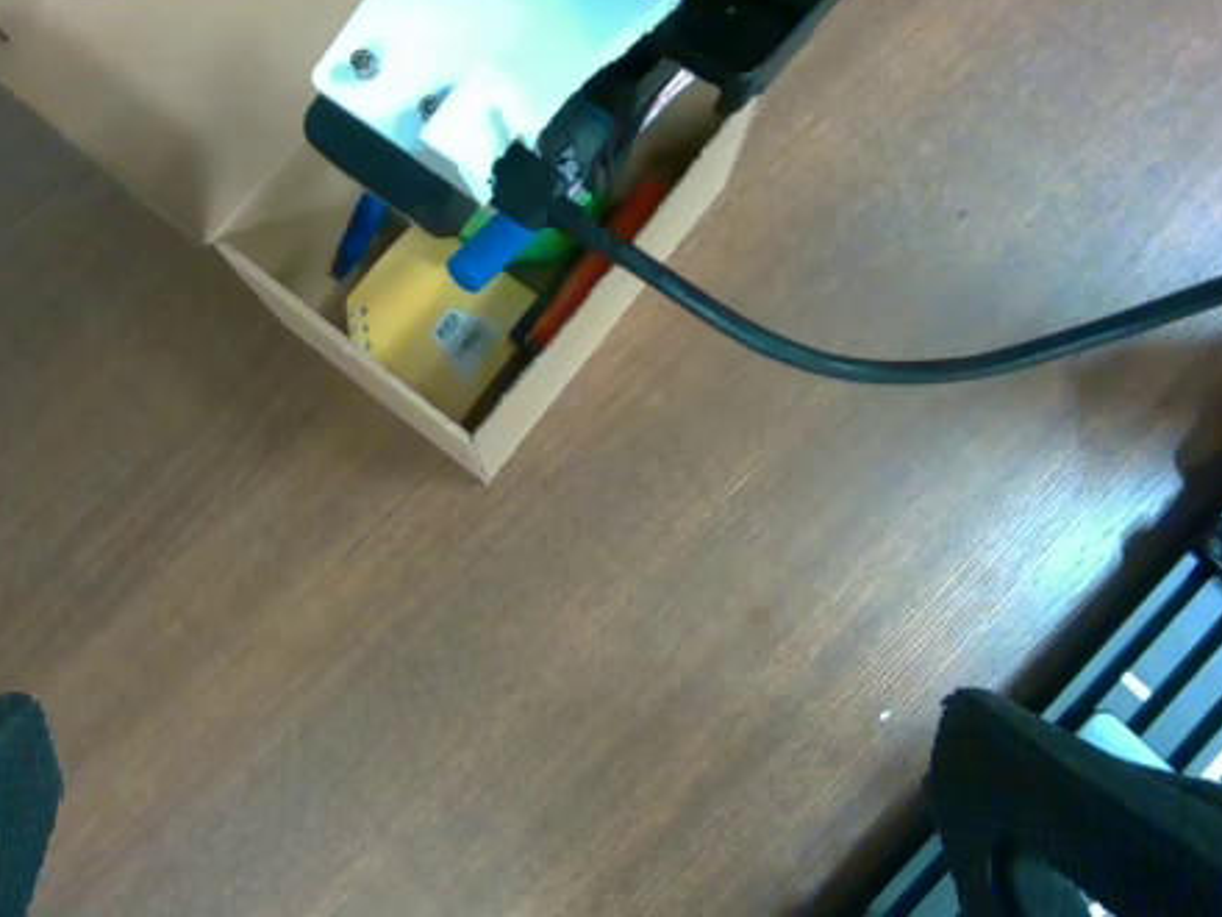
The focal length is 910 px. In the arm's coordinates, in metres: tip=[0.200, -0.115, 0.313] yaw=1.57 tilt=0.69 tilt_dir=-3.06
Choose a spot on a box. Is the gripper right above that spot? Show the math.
Box: pixel (154, 23)
Where the gripper would land: (550, 656)
Error right in the picture ≈ -0.161 m
Error up in the picture ≈ 0.257 m
Picture right, in the arm's axes = (cos(yaw), sin(yaw)) = (cos(1.57), sin(1.57)) = (0.001, 1.000)
Picture up, in the arm's axes = (-sin(yaw), cos(yaw)) = (-1.000, 0.001)
Move = error right × picture right + error up × picture up = -0.161 × (0.001, 1.000) + 0.257 × (-1.000, 0.001) = (-0.257, -0.161) m
Target = tip + move = (0.200, -0.115) + (-0.257, -0.161) = (-0.057, -0.276) m
Length of the move = √((-0.257)² + (-0.161)²) = 0.303 m
Lined up (within 0.02 m)? 0.303 ≥ 0.02, so no
